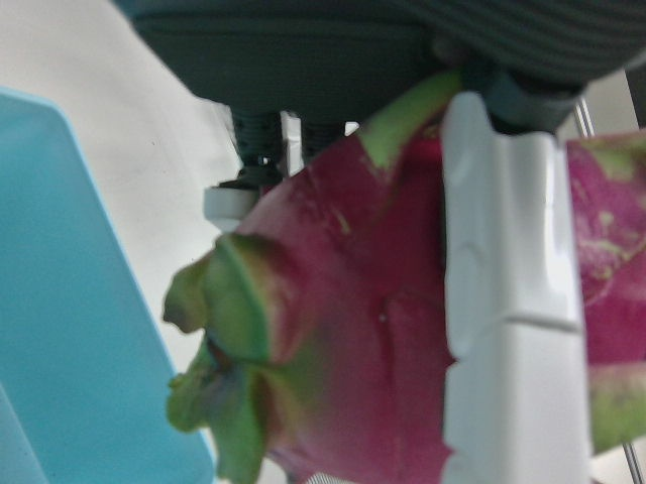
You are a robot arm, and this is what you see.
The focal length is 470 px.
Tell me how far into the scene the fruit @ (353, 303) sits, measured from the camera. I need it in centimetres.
roughly 8.4 centimetres
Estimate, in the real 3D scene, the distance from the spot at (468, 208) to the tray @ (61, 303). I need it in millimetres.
roughly 292 millimetres
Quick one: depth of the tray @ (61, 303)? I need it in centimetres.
roughly 29.1 centimetres
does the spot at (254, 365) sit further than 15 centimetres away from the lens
nope
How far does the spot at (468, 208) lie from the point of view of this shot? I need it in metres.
roughly 0.070 metres
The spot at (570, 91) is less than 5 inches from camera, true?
yep
